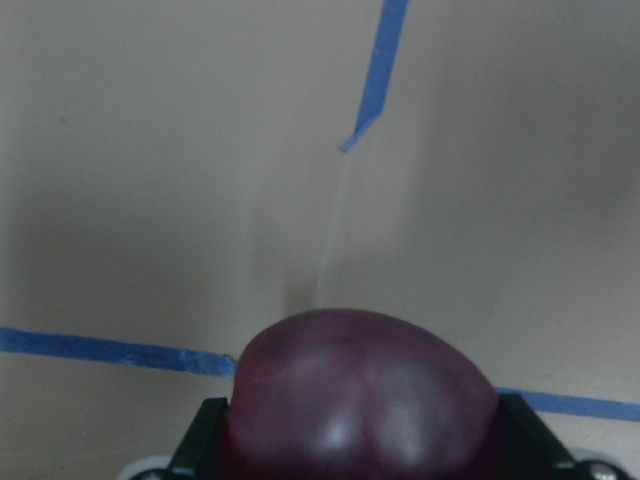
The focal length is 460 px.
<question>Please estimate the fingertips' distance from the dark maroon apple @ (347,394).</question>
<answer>2.3 centimeters.</answer>
